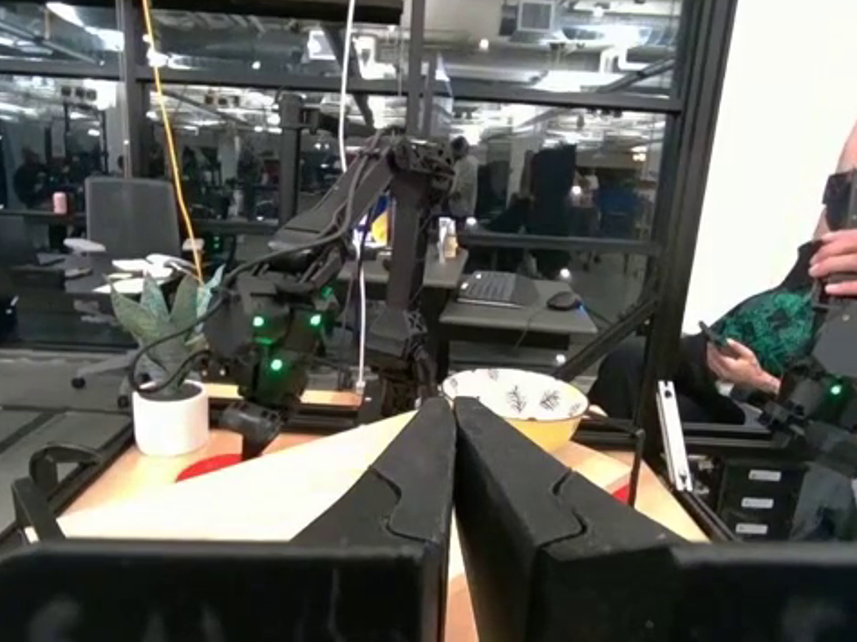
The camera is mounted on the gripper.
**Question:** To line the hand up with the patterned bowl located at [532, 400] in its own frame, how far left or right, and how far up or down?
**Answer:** You'd move 110 mm to the right and 193 mm down.

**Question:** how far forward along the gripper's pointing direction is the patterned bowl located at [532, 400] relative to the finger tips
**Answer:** Roughly 380 mm ahead of the tips.

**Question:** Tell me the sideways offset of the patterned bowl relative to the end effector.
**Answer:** Close to 110 mm to the right.

